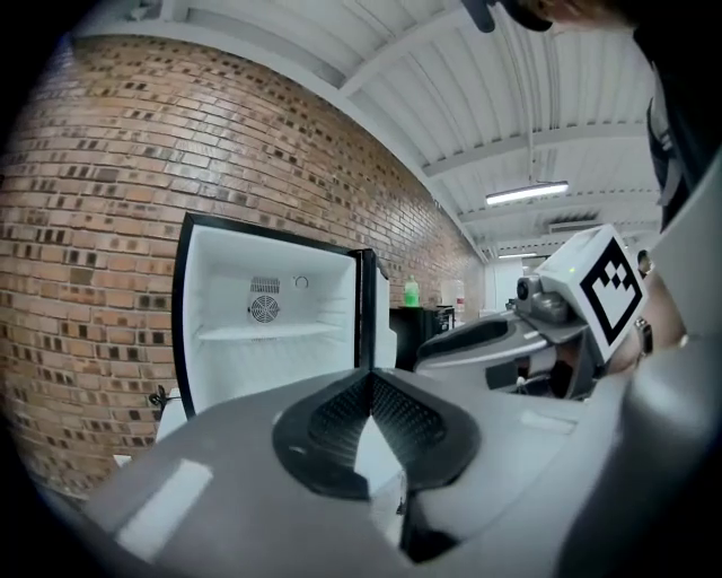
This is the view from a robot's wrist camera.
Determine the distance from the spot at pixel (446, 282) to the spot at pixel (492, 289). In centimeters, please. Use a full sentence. The spot at pixel (446, 282) and the spot at pixel (492, 289) sit about 391.4 cm from each other.
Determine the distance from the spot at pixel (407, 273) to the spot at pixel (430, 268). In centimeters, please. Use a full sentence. The spot at pixel (407, 273) and the spot at pixel (430, 268) sit about 50.1 cm from each other.
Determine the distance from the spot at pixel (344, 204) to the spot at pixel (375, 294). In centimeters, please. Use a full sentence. The spot at pixel (344, 204) and the spot at pixel (375, 294) sit about 73.0 cm from each other.
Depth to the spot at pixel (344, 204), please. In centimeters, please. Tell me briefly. The spot at pixel (344, 204) sits 95.2 cm from the camera.
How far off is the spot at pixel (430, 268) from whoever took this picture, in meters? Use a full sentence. Looking through the camera, the spot at pixel (430, 268) is about 1.794 m away.
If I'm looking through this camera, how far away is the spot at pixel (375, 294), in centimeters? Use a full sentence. The spot at pixel (375, 294) appears at a camera distance of 45.4 cm.
